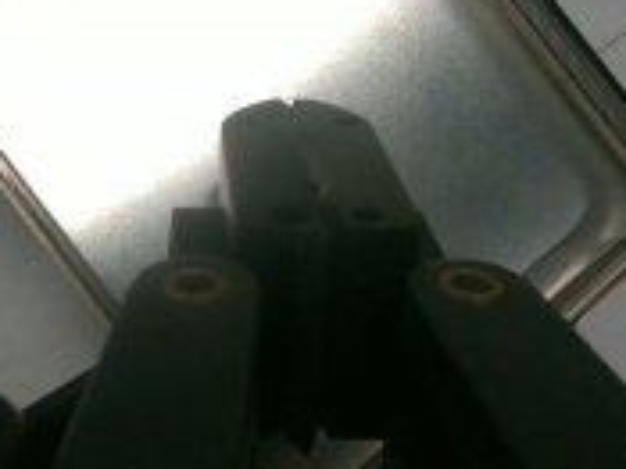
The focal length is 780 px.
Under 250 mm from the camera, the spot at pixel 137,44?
yes
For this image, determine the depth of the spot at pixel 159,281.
77 mm
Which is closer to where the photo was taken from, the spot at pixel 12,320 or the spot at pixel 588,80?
the spot at pixel 12,320
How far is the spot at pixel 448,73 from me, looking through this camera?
121 mm
